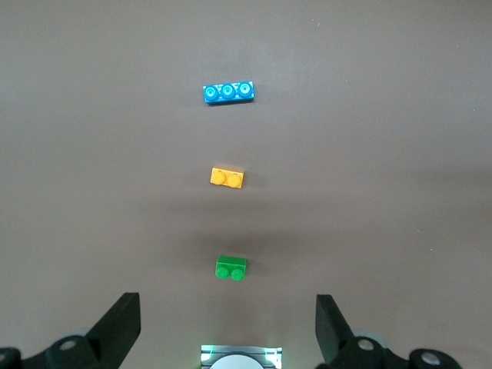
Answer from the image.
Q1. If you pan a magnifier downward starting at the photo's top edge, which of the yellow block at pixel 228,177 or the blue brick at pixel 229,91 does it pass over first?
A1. the blue brick

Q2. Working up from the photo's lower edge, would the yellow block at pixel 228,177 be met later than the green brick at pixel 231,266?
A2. yes

